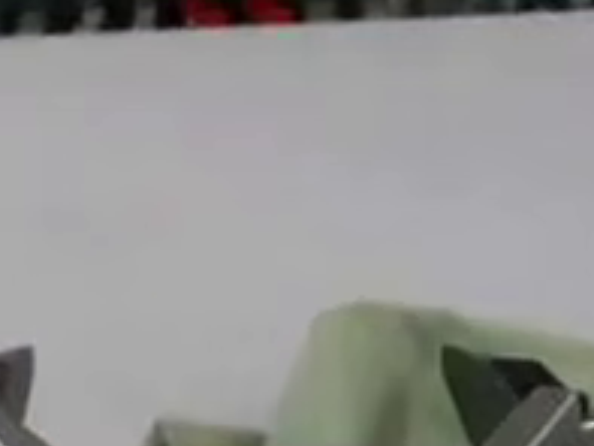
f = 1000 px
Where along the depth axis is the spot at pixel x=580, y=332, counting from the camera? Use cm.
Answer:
36.4
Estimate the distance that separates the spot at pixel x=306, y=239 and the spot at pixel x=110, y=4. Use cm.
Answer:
96.8
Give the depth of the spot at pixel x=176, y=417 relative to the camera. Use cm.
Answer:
31.9
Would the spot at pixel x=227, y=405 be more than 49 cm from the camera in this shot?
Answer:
nope
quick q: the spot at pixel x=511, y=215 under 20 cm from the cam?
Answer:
nope
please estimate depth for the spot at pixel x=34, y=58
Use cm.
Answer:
56.4
